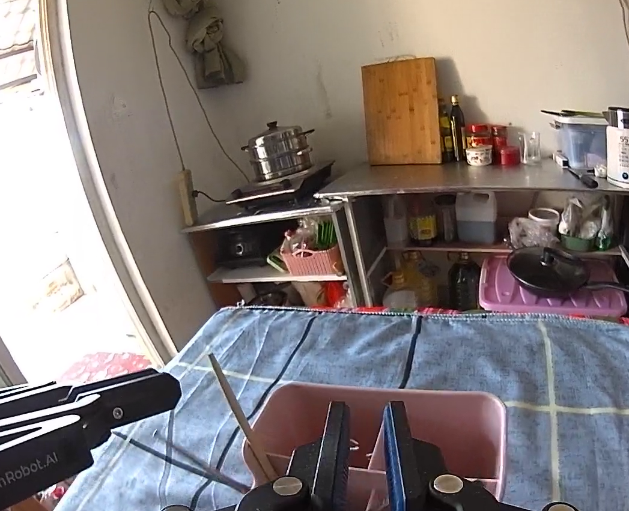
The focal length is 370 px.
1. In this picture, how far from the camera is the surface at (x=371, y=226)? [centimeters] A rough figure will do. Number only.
141
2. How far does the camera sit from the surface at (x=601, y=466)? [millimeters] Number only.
209
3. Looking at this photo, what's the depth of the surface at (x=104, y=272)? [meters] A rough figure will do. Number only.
1.41
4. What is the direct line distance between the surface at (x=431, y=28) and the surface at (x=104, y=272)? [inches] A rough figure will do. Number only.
65
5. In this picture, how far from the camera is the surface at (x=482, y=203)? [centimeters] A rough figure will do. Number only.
130
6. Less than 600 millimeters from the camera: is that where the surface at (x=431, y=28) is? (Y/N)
N
